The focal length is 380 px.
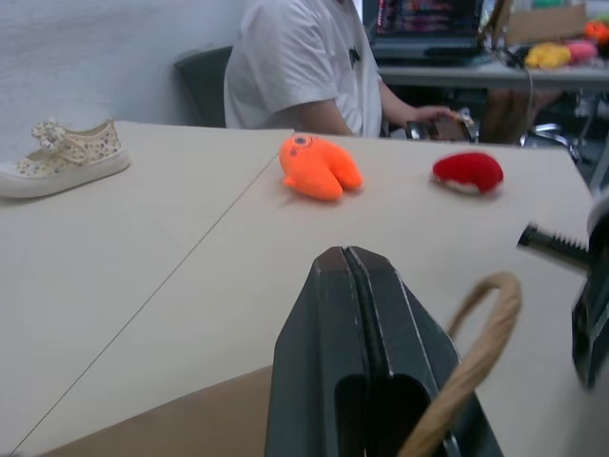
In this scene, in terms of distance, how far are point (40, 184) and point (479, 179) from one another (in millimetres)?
574

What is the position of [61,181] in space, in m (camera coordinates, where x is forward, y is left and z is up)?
(0.529, 0.347, 0.066)

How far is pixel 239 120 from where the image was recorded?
0.894 metres

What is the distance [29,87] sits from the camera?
0.652 meters

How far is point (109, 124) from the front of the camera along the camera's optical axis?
0.570 m

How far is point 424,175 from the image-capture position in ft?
1.634

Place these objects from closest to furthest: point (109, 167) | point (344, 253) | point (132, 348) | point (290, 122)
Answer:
point (344, 253), point (132, 348), point (109, 167), point (290, 122)

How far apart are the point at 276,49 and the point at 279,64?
1.23 inches

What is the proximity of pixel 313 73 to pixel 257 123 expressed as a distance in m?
0.172

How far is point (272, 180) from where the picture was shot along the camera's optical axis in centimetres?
52.3

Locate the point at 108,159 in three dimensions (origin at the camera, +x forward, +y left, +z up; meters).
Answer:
(0.566, 0.297, 0.104)

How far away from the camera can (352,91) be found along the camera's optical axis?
0.951 m

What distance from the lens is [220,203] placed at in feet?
1.591

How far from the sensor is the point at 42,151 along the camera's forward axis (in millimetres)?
532

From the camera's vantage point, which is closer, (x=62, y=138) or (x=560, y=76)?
(x=62, y=138)

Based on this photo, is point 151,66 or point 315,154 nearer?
point 315,154

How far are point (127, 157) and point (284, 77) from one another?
1.321 feet

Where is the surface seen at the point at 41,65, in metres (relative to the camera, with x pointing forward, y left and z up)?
(0.671, 0.476, 0.294)

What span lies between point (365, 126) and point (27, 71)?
0.702 metres

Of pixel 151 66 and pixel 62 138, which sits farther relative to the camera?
pixel 151 66

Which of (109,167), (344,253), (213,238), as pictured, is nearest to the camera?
(344,253)

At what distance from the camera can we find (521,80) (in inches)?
40.69
